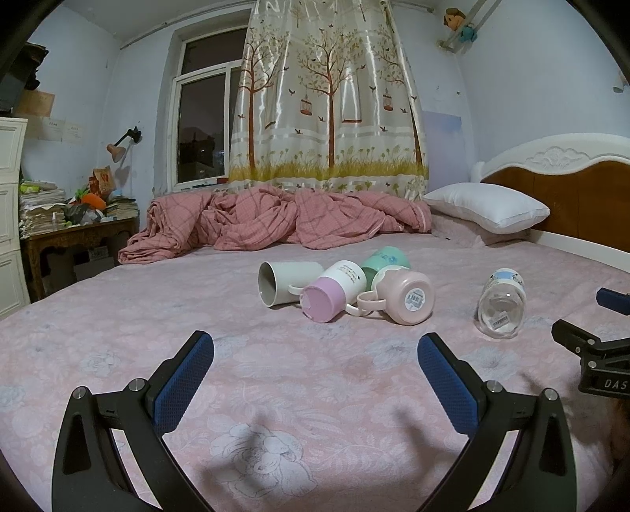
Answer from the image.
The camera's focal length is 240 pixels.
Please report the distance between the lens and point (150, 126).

1199 millimeters.

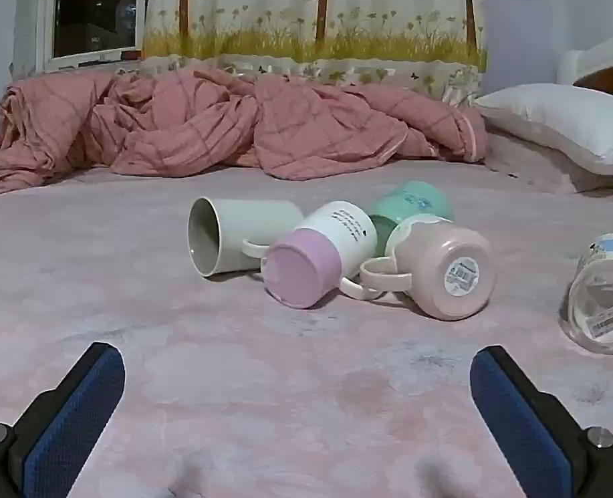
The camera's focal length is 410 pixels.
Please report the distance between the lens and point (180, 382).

236 millimeters.

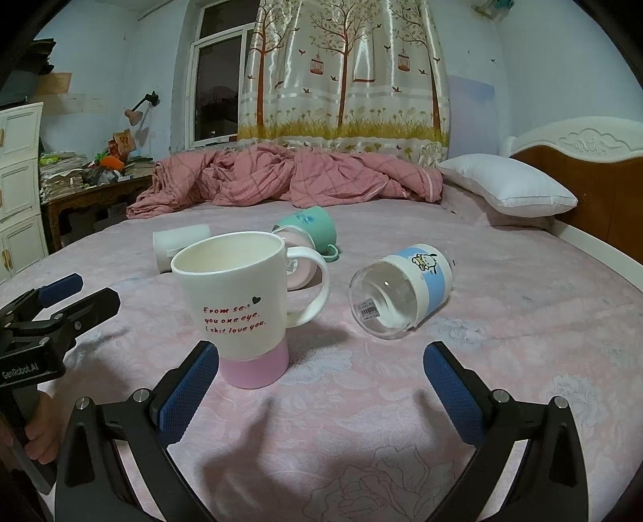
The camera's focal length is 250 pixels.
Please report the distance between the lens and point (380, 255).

455 millimeters.

